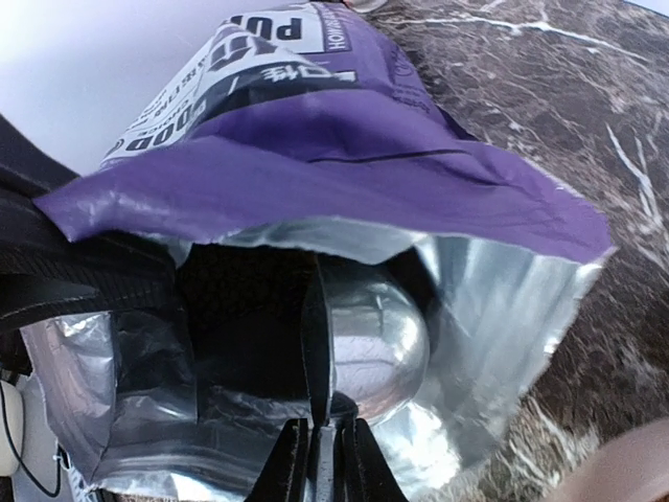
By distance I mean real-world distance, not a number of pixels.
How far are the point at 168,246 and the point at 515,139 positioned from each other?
0.23 metres

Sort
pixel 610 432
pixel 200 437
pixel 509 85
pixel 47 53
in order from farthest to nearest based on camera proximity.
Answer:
1. pixel 47 53
2. pixel 509 85
3. pixel 200 437
4. pixel 610 432

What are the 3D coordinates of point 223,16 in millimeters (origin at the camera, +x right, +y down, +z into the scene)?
(-155, -359, 452)

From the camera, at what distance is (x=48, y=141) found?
41.3 cm

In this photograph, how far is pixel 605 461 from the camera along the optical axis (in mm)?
112

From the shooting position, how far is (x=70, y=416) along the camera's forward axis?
0.10 meters

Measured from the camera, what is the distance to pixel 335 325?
0.09m

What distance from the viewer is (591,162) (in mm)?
179

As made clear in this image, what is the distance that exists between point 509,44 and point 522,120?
0.312ft

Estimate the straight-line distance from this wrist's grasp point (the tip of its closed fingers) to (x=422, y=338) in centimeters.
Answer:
3.9

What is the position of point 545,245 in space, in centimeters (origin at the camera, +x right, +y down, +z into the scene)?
(4.3, -0.1, 6.1)

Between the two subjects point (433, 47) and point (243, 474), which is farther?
point (433, 47)

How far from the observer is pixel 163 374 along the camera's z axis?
7.65 inches

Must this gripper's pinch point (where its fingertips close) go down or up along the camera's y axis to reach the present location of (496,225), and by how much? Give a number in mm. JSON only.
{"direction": "up", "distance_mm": 57}

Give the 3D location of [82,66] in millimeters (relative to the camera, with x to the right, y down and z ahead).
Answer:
(-348, -265, 384)

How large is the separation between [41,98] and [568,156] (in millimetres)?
617

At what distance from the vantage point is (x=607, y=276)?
0.15 m

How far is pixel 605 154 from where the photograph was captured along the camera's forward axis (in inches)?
6.88

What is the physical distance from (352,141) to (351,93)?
12 mm

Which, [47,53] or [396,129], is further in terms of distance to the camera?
[47,53]

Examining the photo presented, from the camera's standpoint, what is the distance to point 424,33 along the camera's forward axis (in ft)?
1.01

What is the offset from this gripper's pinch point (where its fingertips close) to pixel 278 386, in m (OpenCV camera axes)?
(-0.029, 0.030, 0.113)

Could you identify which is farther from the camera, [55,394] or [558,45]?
[558,45]

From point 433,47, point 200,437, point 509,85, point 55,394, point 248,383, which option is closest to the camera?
point 55,394

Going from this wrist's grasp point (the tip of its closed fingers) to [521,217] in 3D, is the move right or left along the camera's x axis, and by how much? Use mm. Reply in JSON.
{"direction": "right", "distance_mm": 41}

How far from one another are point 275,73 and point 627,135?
23.0 cm

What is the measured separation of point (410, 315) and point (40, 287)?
0.317 ft
